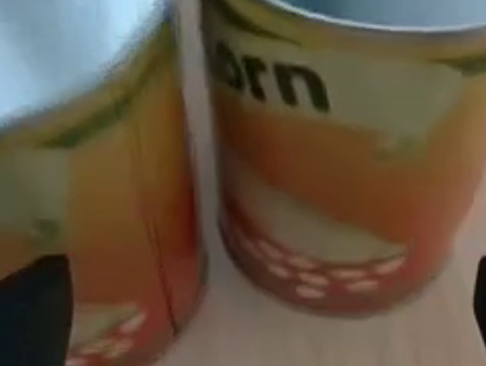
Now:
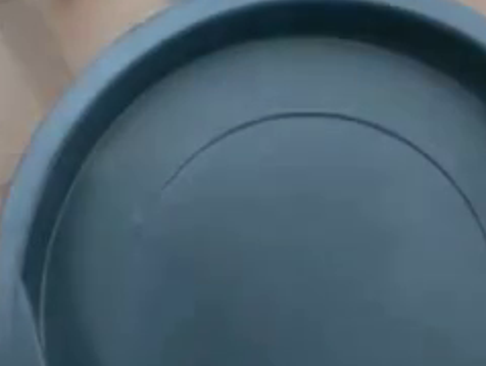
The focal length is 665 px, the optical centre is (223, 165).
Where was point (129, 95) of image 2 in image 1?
moved
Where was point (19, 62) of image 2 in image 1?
hidden
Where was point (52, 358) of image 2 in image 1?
on the gripper
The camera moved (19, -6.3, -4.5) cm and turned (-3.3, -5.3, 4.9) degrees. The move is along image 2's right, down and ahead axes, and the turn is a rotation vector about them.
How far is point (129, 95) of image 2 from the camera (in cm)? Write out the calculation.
Match in image 1: it moved, so can't triangulate
Depth by eye: about 7.6 cm
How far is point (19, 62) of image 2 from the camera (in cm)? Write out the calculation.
Match in image 1: hidden, so can't triangulate
Depth by eye: about 49.9 cm
